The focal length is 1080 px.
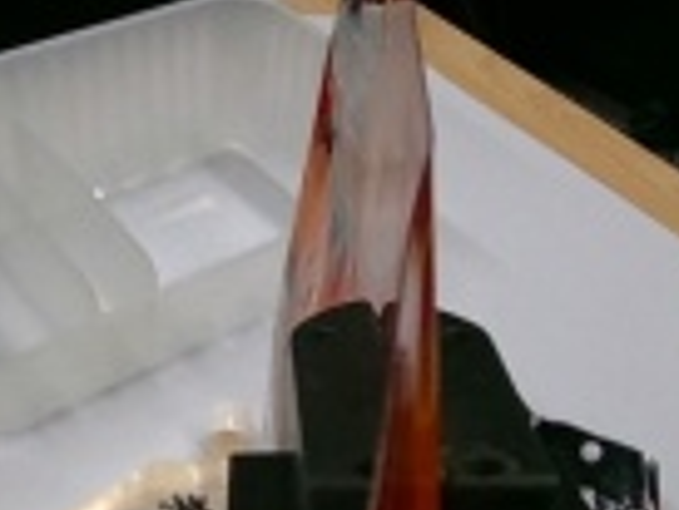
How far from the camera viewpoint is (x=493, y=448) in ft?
0.26

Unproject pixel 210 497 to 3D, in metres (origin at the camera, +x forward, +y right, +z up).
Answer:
(0.411, -0.050, -0.094)

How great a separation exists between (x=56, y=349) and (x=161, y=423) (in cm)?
6.0

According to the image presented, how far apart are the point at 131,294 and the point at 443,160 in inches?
9.12

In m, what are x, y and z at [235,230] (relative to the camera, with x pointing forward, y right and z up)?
(0.555, -0.054, 0.012)

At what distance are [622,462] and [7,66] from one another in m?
0.32

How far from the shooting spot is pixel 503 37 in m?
1.83

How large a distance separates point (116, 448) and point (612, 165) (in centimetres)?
34.6

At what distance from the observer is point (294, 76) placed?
54.8 cm

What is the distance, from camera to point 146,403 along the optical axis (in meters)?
0.46

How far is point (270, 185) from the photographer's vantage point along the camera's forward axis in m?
0.58

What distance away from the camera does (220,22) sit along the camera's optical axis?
1.823 feet

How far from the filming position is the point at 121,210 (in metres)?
0.56

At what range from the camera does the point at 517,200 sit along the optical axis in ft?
1.94

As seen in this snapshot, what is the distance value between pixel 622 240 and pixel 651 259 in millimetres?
20

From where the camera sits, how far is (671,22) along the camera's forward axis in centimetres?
181.1

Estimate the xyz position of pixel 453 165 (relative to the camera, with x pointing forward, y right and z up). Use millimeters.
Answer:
(612, 63, 49)
